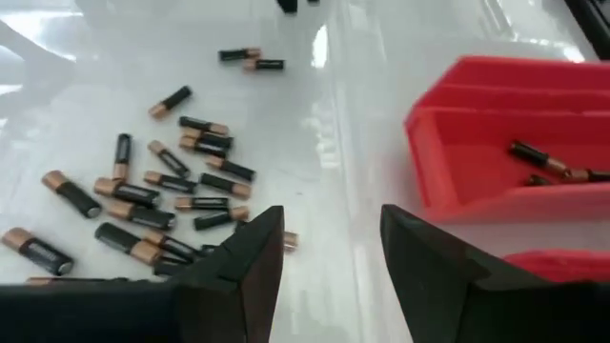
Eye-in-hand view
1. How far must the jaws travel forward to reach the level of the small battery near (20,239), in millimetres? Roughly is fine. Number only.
88
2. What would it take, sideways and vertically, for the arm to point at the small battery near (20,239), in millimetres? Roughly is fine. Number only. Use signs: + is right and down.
[-210, 66]
